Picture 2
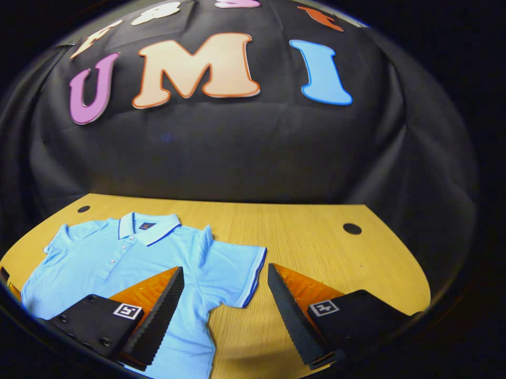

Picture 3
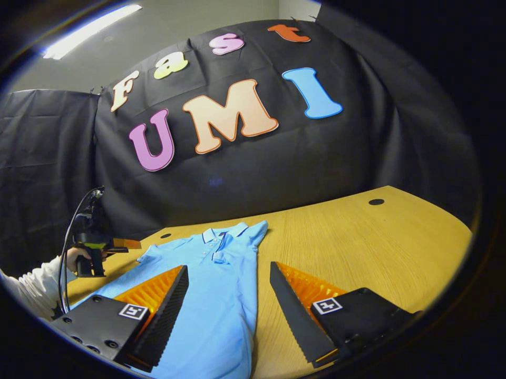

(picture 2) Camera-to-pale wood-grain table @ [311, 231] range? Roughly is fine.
38 cm
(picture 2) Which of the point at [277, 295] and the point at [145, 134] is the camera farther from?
The point at [145, 134]
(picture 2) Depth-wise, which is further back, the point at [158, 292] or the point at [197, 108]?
The point at [197, 108]
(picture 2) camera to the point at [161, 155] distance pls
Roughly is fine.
45 cm
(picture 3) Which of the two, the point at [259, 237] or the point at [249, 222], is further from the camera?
The point at [249, 222]
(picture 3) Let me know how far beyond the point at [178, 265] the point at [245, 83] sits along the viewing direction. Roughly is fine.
23 cm
